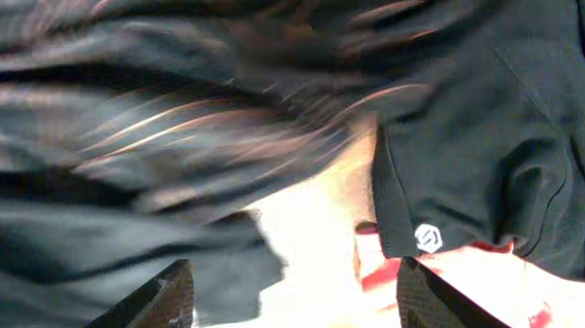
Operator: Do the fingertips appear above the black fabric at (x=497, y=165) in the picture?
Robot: No.
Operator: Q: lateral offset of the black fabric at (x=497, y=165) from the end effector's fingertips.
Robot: I'd say 11.8 cm right.
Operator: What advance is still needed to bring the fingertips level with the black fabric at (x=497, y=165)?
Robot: Roughly 10.4 cm.
